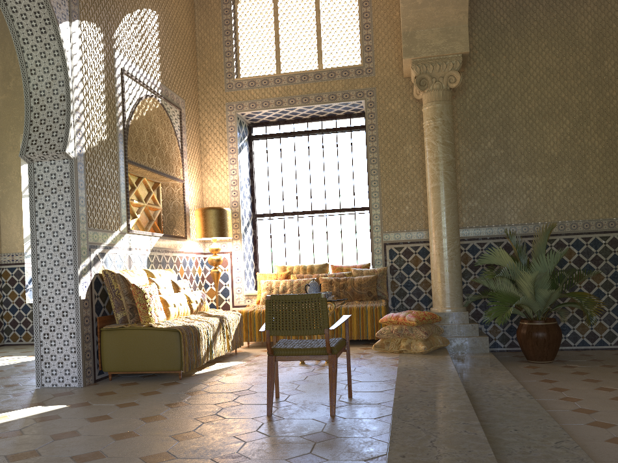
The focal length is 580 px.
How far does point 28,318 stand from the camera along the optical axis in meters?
13.3

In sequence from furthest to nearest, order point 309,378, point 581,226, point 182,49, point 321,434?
point 182,49, point 581,226, point 309,378, point 321,434

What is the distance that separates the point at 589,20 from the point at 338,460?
10.8 meters

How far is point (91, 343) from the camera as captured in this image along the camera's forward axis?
794 cm

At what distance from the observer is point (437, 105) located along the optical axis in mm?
11068

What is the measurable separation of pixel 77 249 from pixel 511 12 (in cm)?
951

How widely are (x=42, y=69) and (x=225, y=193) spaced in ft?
17.3

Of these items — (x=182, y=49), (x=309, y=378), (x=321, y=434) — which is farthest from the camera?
(x=182, y=49)

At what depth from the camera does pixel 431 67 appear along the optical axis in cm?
1103

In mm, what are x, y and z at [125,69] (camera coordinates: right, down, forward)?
(-3002, -2635, 9499)

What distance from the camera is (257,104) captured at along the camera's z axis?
41.6 ft

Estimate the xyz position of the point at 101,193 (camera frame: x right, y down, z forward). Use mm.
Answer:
(-3065, -564, 8509)

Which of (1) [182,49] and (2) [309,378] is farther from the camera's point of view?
(1) [182,49]

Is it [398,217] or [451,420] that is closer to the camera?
[451,420]

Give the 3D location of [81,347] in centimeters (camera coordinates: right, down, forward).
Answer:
(-306, 156, 764)

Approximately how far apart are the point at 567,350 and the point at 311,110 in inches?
286

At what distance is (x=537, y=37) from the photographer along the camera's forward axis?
462 inches

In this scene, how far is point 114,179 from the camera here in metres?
8.91

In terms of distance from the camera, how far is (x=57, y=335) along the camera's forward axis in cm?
772

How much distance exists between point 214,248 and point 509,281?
5690 mm

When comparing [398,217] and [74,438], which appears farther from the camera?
[398,217]

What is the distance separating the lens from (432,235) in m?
11.1

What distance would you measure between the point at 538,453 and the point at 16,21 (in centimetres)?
800
